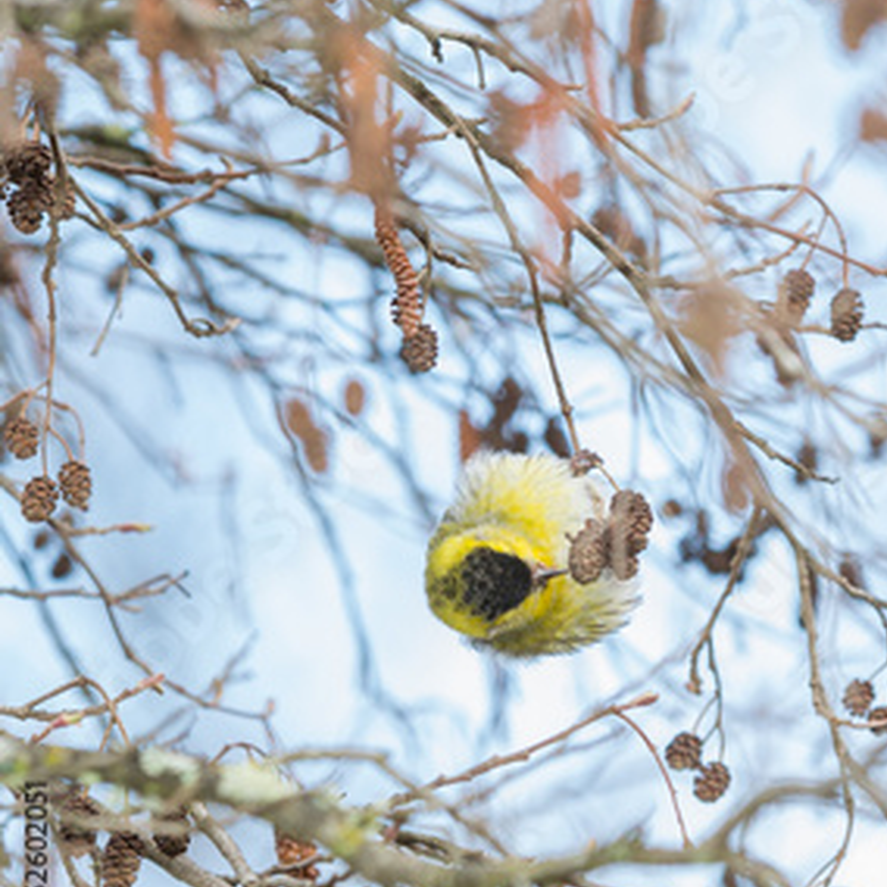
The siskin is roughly 5.3 cm across.
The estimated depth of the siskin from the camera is 78.6 cm.
